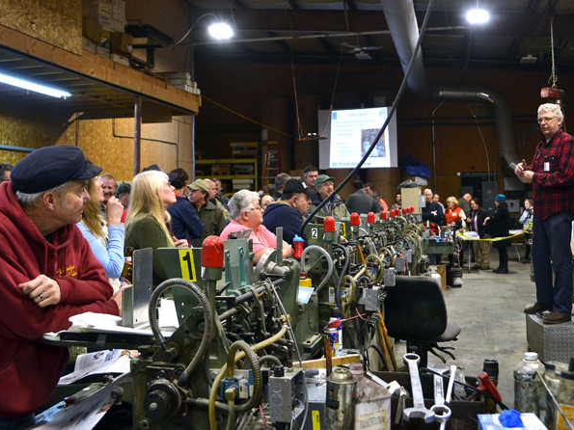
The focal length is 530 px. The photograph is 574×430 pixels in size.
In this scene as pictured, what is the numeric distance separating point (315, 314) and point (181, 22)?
9093 millimetres

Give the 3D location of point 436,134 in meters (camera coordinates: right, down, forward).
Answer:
(3.87, -2.09, 13.71)

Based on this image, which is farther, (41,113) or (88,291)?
(41,113)

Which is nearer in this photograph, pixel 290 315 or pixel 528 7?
pixel 290 315

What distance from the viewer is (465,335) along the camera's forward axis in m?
5.03

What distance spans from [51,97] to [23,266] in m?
5.43

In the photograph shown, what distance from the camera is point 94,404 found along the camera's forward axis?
1458 mm

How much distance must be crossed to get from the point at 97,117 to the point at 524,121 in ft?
34.4

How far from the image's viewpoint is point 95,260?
1717 mm

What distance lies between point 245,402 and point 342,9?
10.1 m

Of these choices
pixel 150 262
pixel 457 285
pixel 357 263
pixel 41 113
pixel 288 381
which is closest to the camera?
pixel 288 381

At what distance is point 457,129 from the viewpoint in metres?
13.6

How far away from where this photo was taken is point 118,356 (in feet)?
6.53

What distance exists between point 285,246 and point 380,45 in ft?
32.5

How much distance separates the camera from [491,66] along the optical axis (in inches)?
515

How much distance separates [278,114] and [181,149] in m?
3.88

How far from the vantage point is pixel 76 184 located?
5.13 feet

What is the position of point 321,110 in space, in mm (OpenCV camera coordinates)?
(845, -2540, 12907)

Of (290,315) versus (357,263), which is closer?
(290,315)

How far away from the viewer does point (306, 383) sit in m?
1.53

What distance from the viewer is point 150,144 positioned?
8744 millimetres

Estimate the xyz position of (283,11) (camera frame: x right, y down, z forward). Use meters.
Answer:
(-0.07, -4.00, 10.43)

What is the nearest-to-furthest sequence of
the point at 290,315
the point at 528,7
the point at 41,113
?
the point at 290,315
the point at 41,113
the point at 528,7
